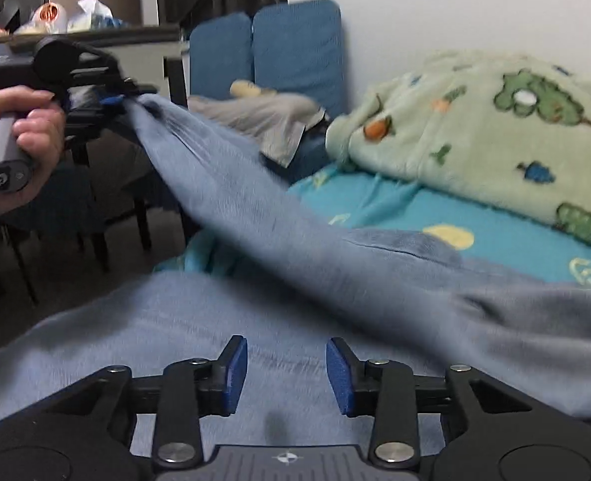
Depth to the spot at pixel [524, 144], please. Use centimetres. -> 48
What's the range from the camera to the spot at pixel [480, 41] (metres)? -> 0.92
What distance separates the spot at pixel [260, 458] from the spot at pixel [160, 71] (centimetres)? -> 80
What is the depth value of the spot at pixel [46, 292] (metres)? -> 1.14
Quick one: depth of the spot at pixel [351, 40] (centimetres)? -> 114
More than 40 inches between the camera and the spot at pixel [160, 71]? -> no
